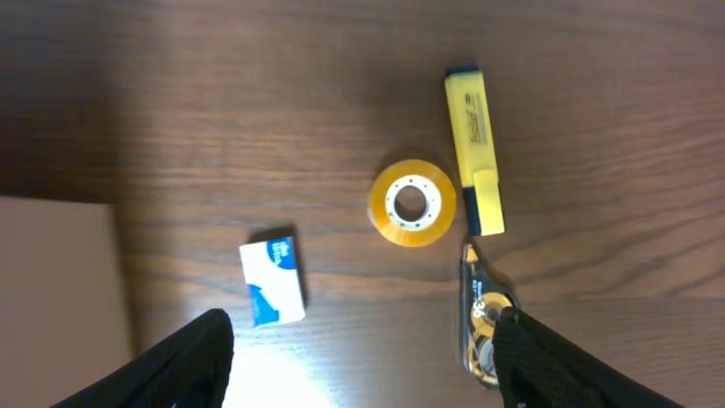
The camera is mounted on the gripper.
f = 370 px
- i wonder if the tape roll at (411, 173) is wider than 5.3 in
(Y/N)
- N.
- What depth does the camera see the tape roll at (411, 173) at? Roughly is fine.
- It's about 0.24 m away.
